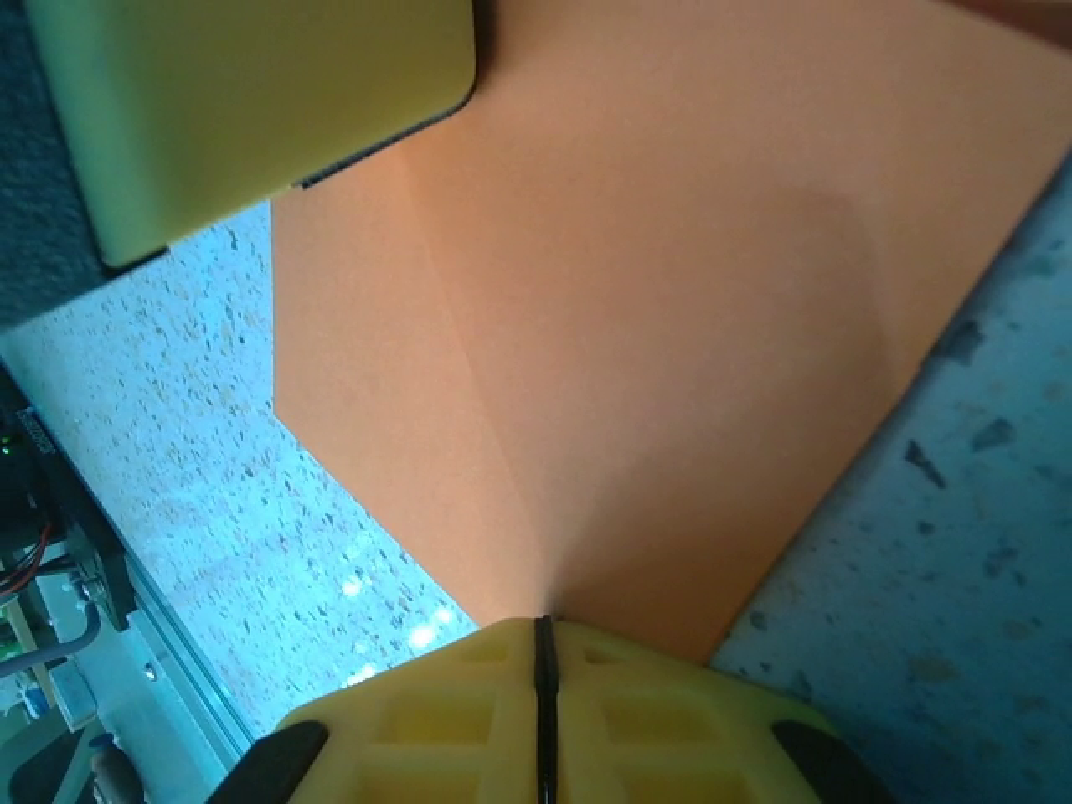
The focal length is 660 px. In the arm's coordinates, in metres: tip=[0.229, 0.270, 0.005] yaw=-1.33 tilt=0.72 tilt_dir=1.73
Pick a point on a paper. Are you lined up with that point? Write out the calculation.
Paper: at (670, 302)
Spot straight below the gripper: (553, 648)
Gap right in the image ≈ 0.016 m
Gap up in the image ≈ 0.053 m
Image right, in the arm's axes = (cos(yaw), sin(yaw)) = (cos(-1.33), sin(-1.33)) = (0.238, -0.971)
Image up, in the arm's axes = (-sin(yaw), cos(yaw)) = (0.971, 0.238)
Move = gap right · image right + gap up · image up = 0.016 · (0.238, -0.971) + 0.053 · (0.971, 0.238) = (0.055, -0.003) m
New position = tip + move = (0.229, 0.270) + (0.055, -0.003) = (0.284, 0.267) m
Distance to move = √(0.055² + (-0.003)²) = 0.055 m
Lined up (within 0.02 m)? 0.055 ≥ 0.02, so no
